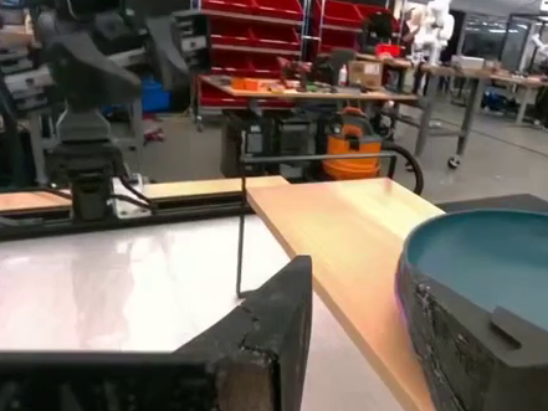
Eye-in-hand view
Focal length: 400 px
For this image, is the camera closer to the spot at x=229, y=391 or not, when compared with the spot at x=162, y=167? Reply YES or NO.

YES

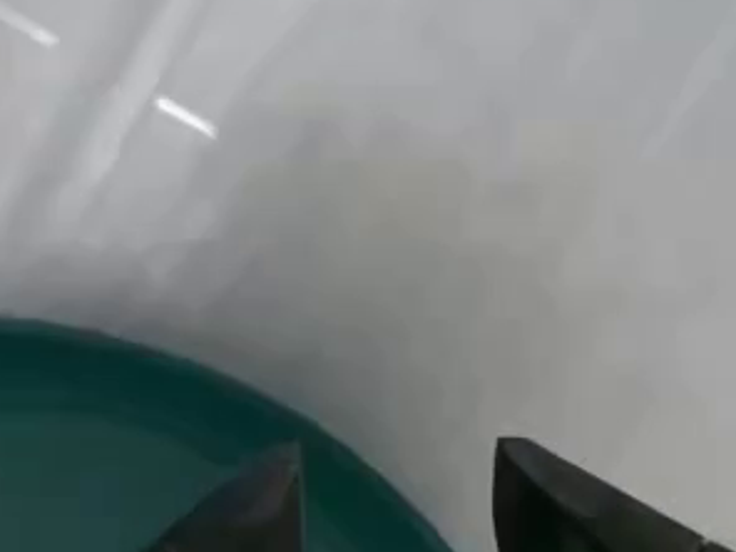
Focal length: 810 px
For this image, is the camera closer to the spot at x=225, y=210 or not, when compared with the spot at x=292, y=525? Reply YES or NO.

NO

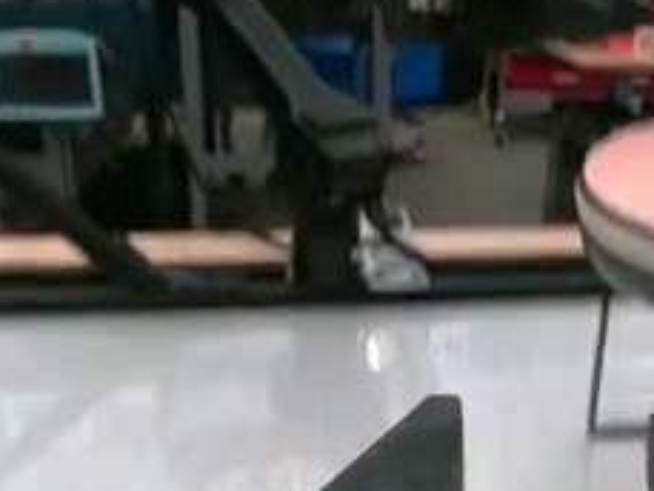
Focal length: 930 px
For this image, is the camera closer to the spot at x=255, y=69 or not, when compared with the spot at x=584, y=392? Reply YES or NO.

NO

